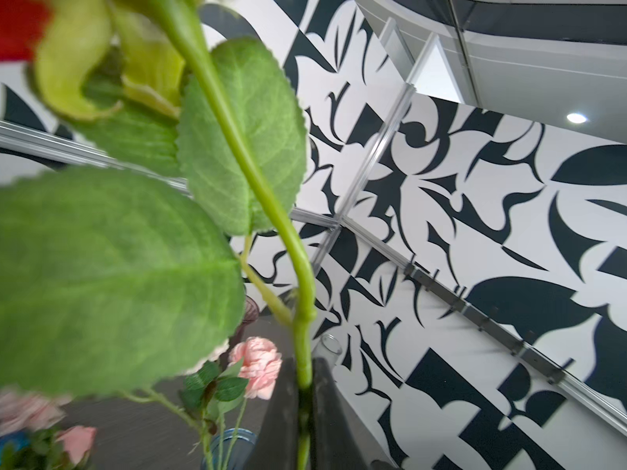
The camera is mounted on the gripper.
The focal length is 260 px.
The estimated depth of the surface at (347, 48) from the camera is 0.68 m.
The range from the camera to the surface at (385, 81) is 0.84 m.
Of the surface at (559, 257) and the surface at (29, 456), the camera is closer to the surface at (29, 456).
